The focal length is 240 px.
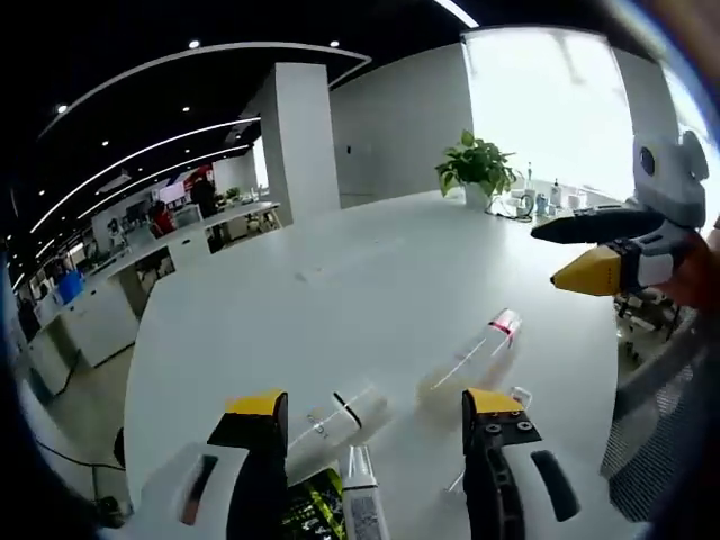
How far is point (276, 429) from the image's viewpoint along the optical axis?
0.074 metres

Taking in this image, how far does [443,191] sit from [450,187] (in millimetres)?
75

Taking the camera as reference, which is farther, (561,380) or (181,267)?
(181,267)

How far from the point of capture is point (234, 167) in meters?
4.333

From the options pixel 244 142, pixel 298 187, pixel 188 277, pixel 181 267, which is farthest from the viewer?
pixel 244 142

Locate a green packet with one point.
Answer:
[318,503]

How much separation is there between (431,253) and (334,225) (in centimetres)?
47.5

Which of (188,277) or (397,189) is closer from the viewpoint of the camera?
(188,277)

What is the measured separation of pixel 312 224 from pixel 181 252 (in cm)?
154.9

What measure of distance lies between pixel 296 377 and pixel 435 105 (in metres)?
2.790

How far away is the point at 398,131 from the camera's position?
244.6cm

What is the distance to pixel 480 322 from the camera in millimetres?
317

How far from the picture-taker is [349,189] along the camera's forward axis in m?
3.399

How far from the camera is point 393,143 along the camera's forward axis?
101.52 inches

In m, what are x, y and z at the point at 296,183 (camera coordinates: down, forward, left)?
(-1.123, 2.416, 0.837)

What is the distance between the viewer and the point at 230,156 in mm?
4364

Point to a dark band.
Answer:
(350, 412)

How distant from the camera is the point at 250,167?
179.11 inches

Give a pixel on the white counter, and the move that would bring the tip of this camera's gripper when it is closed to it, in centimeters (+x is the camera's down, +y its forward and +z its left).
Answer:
(336, 270), offset (-8.0, 40.2, 7.3)

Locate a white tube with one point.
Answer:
(362, 512)

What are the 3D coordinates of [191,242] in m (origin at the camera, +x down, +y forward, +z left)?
(-0.369, 1.652, 1.594)
